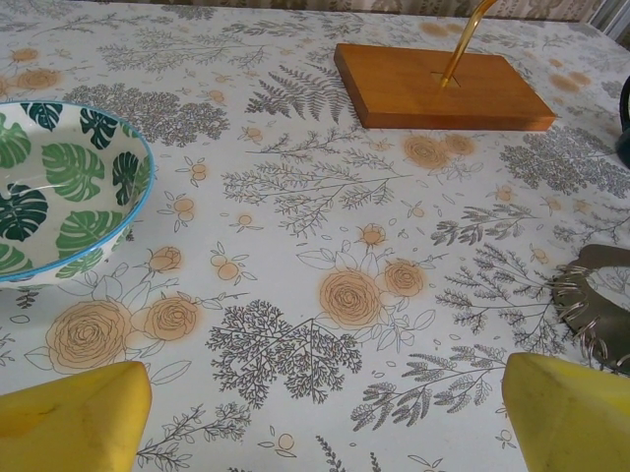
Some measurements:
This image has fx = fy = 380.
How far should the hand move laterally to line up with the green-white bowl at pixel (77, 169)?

15.5 centimeters left

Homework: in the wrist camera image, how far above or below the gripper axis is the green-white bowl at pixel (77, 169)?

0.5 centimeters up

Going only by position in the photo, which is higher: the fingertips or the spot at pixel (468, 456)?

the fingertips

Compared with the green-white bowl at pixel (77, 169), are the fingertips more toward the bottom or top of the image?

bottom

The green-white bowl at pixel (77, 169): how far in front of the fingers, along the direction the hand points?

16.4 centimeters

